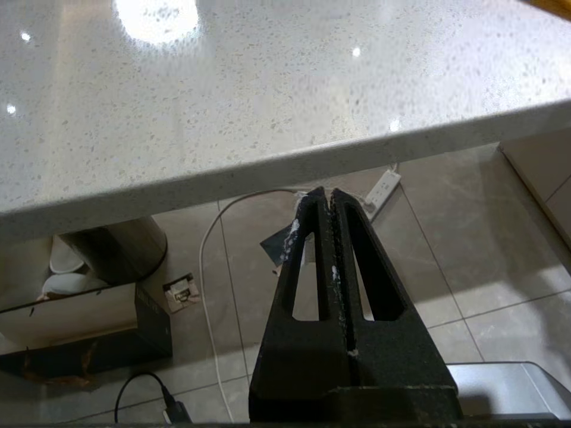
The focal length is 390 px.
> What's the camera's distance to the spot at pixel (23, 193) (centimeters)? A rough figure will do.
26 cm
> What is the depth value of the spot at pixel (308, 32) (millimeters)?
343 mm
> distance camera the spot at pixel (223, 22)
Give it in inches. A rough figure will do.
14 in
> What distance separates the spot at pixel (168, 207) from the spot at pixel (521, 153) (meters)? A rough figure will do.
1.22 m
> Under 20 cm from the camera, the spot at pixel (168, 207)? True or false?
false
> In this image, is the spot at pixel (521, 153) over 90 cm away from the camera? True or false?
true
